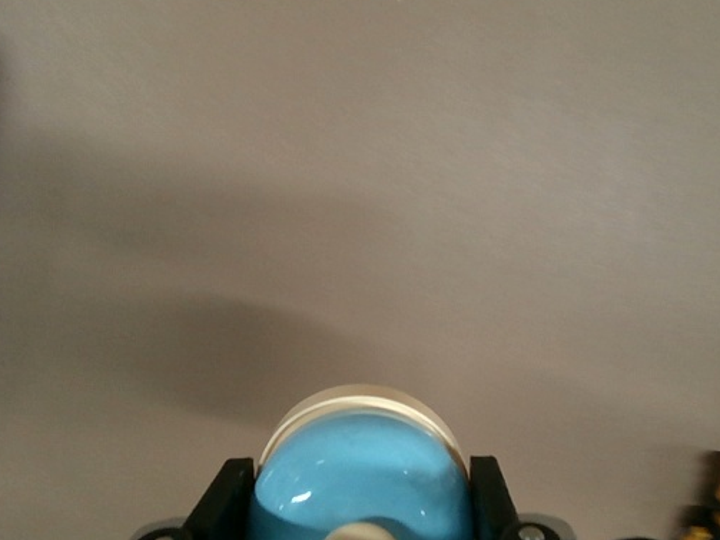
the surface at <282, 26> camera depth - 0.268 metres
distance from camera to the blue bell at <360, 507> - 0.124 metres
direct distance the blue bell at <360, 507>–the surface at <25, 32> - 0.272 metres
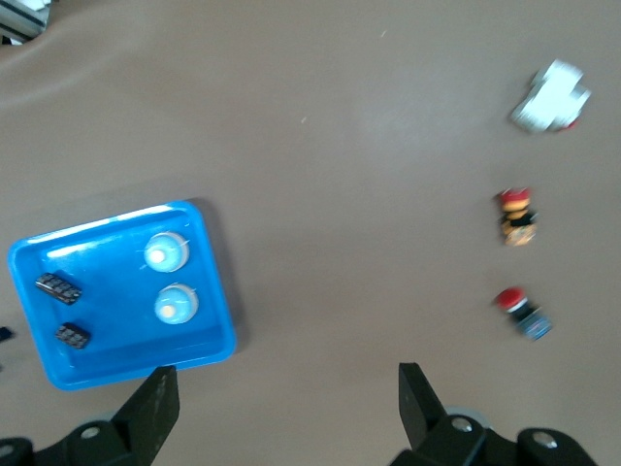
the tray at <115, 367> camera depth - 0.640 metres
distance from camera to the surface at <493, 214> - 0.559 metres
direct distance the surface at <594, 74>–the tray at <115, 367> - 0.869 metres
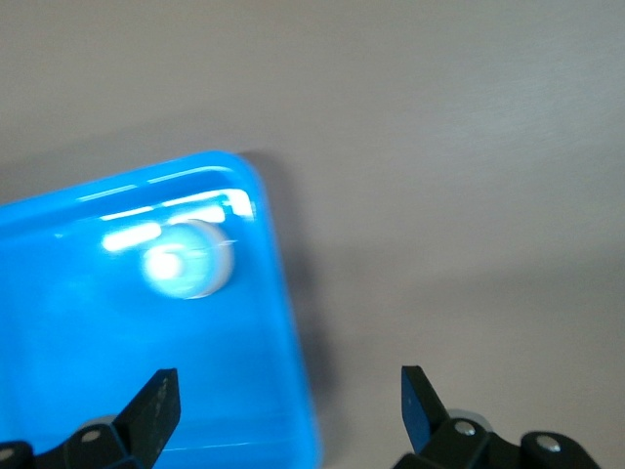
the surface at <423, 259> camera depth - 0.275 metres
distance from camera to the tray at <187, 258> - 0.272 metres
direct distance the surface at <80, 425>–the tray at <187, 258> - 0.215 metres
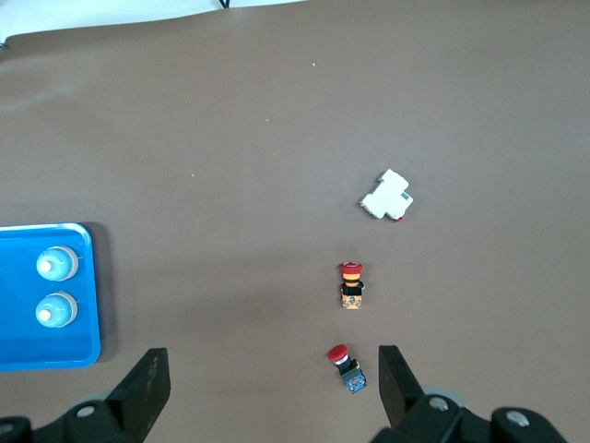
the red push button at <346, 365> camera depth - 0.620 metres
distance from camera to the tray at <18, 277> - 0.670 metres
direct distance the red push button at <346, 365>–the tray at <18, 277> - 0.633 metres
